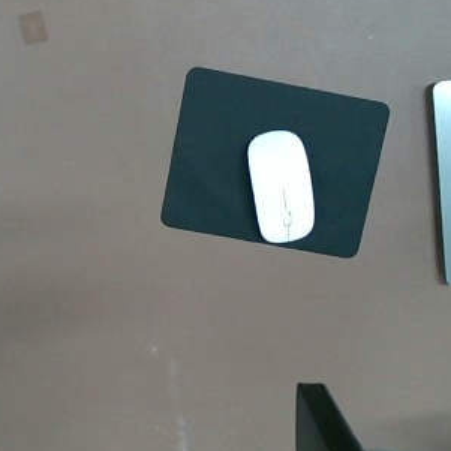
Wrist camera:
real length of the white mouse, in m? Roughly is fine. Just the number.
0.11
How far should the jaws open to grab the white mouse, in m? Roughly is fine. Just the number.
0.06
